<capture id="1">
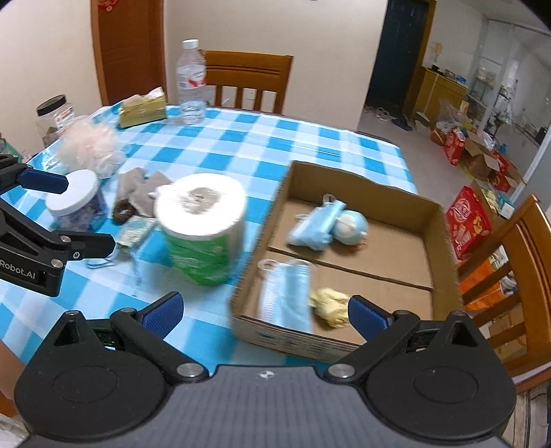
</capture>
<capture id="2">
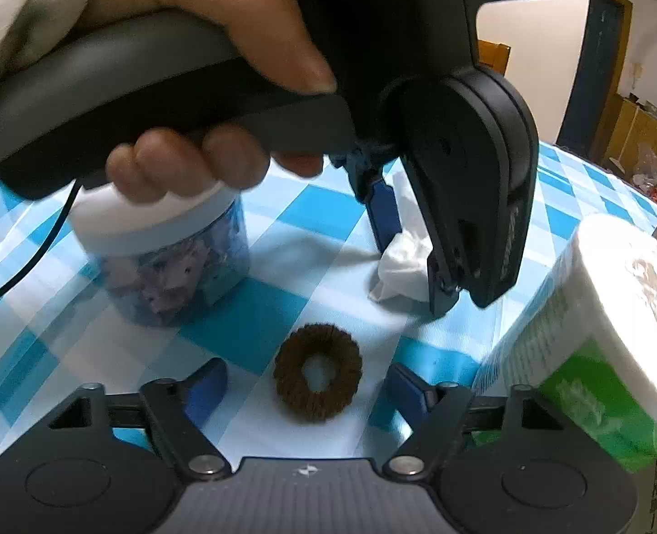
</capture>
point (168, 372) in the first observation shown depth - 55 mm.
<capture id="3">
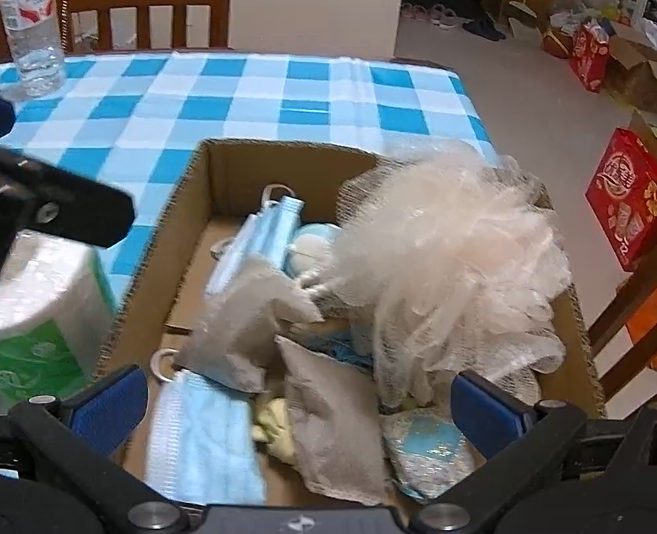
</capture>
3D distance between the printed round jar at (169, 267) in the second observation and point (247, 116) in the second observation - 92 mm.
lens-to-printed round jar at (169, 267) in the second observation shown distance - 152 mm.
